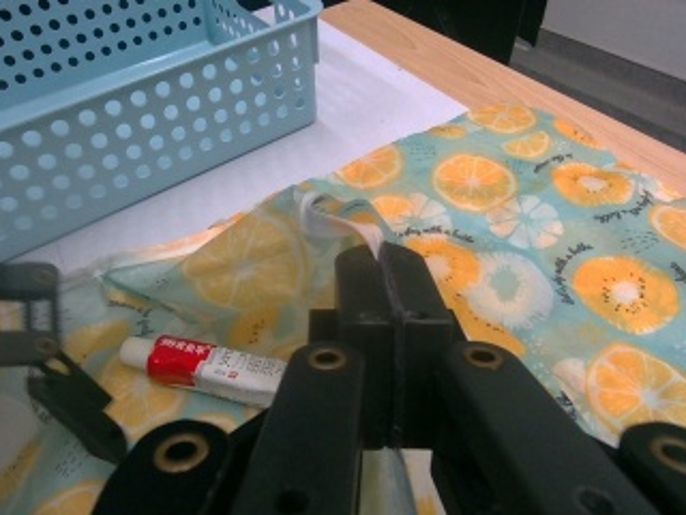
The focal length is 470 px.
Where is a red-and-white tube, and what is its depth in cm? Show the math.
Pixel: (191, 363)
Edge pixels: (195, 389), (206, 343)
Apparent size = sqrt((206 - 195)^2 + (389 - 343)^2) = 47 px
Actual size ≈ 2.1 cm
Distance from the camera = focal length * actual size / apparent size = 470 * 2.1 / 47 = 21.0 cm
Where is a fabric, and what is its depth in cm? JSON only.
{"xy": [594, 275], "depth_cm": 24.0}
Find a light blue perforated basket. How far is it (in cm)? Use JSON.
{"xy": [95, 136], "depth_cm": 26.2}
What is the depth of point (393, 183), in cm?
29.4
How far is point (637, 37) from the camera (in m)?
1.384
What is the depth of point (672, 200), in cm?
26.6
